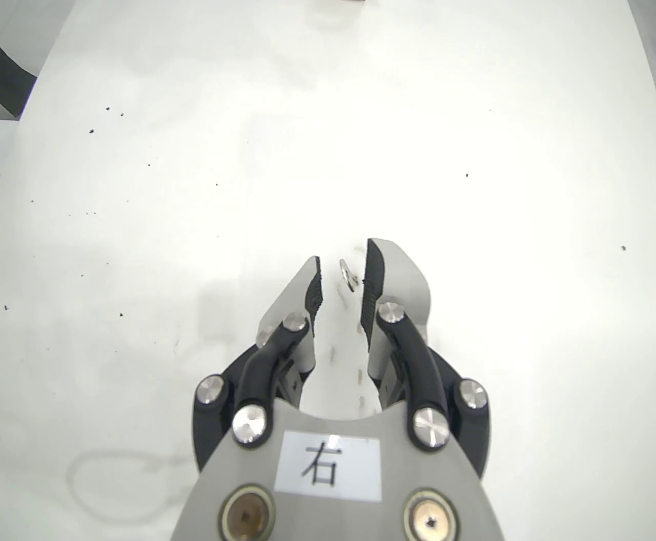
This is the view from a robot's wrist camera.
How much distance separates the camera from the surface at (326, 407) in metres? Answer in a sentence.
Its depth is about 0.148 meters.
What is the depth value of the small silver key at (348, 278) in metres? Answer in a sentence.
I'd say 0.161 meters.
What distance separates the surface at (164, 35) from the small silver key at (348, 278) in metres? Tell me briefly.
roughly 0.251 meters
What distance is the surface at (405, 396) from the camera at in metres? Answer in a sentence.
It's about 0.066 meters away.
